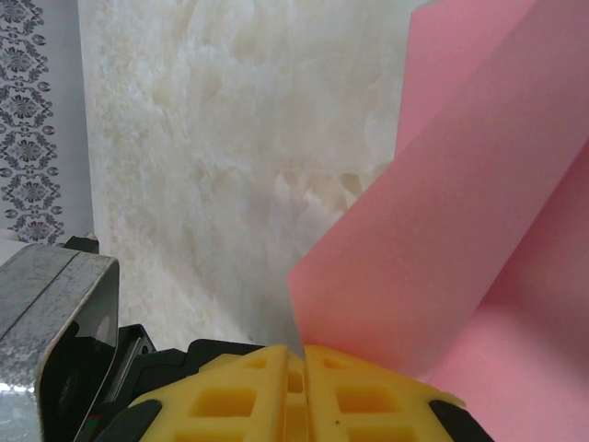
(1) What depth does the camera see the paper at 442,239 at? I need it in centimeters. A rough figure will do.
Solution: 9
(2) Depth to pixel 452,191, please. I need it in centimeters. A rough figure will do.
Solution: 9
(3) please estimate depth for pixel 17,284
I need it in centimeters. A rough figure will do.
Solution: 8
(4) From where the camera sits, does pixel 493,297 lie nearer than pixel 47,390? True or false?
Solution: false
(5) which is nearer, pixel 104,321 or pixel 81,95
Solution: pixel 104,321
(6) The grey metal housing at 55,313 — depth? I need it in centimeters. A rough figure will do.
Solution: 8
